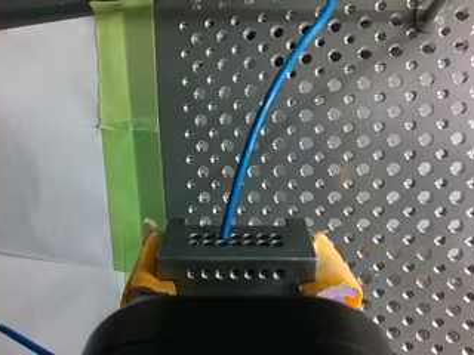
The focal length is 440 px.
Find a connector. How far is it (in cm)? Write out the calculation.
Position in the image: (236, 256)
Edges: (157, 256), (314, 258)
Size in the image = √((314 − 157)² + (258 − 256)²) = 157 px
Physical size ≈ 4.3 cm
Depth = focal length × physical size / size in the image = 440 × 4.3 / 157 = 12.1 cm
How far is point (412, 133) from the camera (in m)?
0.306
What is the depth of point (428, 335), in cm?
32.3
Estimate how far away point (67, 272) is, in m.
0.395
